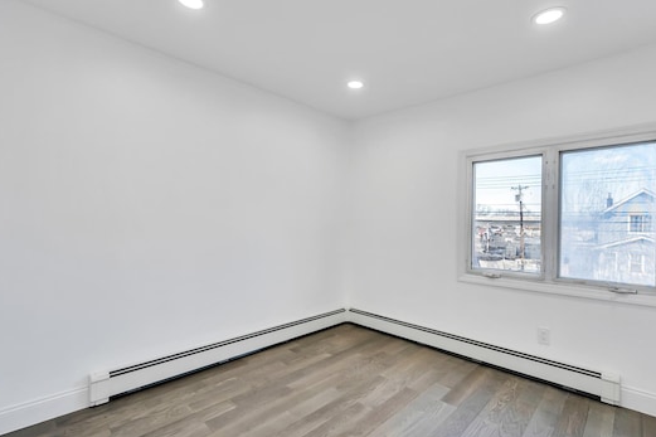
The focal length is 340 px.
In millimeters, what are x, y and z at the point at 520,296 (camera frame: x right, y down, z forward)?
(1677, 679, 2842)

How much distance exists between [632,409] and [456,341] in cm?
131

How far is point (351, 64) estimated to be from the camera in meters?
2.82

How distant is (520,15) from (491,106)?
1.10m

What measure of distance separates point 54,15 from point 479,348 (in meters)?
4.05

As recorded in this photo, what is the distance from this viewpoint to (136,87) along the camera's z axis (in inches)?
104

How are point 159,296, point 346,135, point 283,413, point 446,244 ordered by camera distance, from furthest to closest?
point 346,135 > point 446,244 > point 159,296 > point 283,413

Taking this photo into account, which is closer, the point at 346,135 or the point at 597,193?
the point at 597,193

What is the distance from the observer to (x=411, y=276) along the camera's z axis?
3662 mm

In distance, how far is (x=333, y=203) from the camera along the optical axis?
13.6 ft

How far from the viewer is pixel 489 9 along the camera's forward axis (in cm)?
201

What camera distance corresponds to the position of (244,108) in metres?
3.27

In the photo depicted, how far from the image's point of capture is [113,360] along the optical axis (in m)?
2.49

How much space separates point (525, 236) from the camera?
289cm

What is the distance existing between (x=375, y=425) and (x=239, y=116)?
2.76m

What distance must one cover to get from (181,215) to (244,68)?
4.42 feet

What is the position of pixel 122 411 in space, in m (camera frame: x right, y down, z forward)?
(-1.36, 1.29, 2.32)

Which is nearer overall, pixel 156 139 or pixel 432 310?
pixel 156 139

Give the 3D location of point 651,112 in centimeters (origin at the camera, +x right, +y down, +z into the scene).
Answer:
(226, -73, 226)

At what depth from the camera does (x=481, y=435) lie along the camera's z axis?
2.01 m

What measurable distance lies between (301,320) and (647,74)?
3.59m

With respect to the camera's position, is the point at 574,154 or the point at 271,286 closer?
the point at 574,154

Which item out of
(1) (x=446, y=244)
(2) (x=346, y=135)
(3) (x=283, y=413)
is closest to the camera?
(3) (x=283, y=413)
